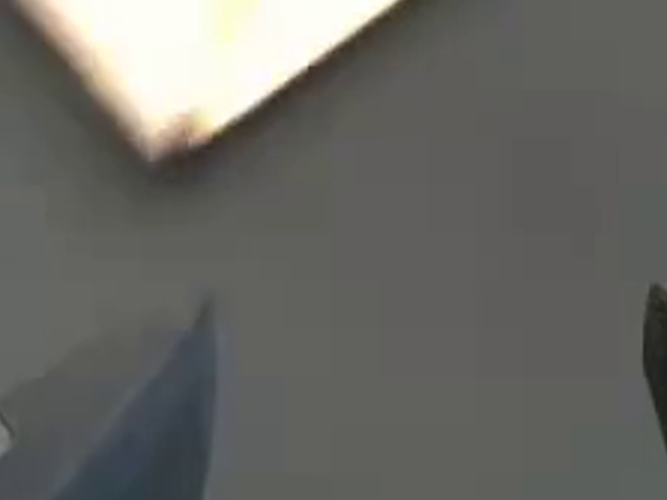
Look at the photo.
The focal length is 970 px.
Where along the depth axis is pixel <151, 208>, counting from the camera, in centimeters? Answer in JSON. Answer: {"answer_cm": 33.8}
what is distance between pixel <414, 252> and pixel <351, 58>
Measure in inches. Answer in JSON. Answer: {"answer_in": 3.0}
